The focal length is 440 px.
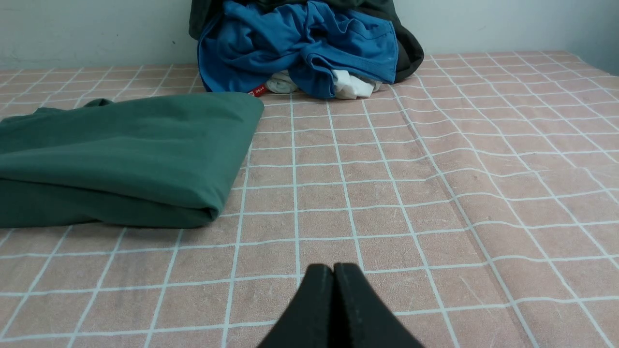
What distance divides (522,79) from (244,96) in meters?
0.404

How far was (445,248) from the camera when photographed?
34.5 centimetres

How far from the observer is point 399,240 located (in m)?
0.353

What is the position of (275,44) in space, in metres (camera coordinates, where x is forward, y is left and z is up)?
(0.560, 0.055, 0.176)

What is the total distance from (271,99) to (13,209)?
1.097 feet

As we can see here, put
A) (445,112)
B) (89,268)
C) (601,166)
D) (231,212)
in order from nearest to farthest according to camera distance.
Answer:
1. (89,268)
2. (231,212)
3. (601,166)
4. (445,112)

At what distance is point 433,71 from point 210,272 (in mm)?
498

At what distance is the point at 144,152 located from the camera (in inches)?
15.25

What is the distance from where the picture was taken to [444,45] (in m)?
0.744

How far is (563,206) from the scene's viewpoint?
386mm

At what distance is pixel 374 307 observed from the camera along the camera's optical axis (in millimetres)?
90

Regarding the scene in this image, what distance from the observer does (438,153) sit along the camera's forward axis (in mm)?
468

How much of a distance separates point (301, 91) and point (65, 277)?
0.393 meters

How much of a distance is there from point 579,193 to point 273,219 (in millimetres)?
278

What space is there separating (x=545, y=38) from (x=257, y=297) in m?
0.685

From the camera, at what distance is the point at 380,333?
0.264 feet

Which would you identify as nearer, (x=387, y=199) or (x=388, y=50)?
(x=387, y=199)

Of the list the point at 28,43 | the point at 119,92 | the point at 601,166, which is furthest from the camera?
the point at 28,43

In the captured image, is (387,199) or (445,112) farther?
(445,112)

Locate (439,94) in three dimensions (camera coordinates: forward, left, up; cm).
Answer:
(60.2, -16.5, 11.9)

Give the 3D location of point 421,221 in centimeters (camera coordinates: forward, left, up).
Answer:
(37.4, -8.7, -3.4)

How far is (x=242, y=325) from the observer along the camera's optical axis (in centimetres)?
28.9

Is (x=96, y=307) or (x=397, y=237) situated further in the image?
(x=397, y=237)
